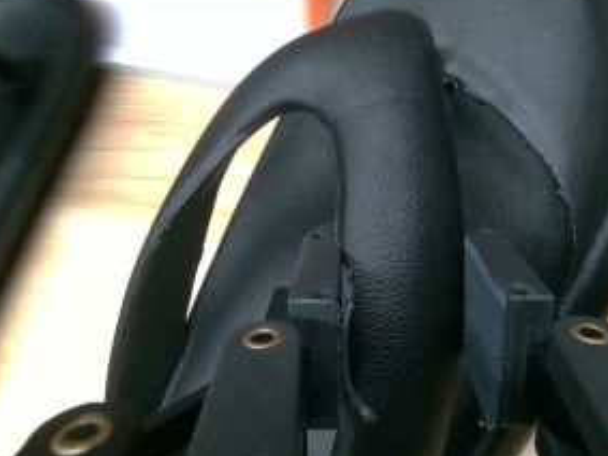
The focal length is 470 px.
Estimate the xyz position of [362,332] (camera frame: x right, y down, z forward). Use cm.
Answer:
(1.1, 1.9, 8.3)

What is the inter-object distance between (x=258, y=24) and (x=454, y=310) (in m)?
0.217

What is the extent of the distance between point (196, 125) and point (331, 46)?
0.168 m

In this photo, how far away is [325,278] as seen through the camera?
80 mm

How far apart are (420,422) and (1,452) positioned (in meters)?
0.239

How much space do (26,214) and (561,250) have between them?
26.1cm

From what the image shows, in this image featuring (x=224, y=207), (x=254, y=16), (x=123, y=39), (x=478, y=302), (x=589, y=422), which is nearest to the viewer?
(x=589, y=422)

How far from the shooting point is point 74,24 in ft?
0.870

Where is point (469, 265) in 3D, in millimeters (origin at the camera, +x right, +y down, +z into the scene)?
(31, 7, 83)

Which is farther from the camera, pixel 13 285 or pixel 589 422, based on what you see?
pixel 13 285

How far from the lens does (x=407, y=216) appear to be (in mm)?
84

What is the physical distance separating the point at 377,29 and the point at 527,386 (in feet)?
0.250

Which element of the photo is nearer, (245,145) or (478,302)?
(478,302)

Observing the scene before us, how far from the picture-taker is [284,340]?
69mm

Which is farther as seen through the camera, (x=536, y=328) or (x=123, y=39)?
(x=123, y=39)

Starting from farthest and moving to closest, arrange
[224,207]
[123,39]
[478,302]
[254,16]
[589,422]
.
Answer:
[123,39]
[254,16]
[224,207]
[478,302]
[589,422]

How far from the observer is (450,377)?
8.4cm

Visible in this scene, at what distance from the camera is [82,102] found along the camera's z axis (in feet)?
0.932

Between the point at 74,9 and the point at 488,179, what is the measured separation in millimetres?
252

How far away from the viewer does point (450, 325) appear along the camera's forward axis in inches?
3.26

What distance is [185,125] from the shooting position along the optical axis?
25.8cm

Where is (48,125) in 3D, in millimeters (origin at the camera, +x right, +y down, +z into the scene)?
(-128, -52, 254)

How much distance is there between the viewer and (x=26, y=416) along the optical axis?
9.53 inches
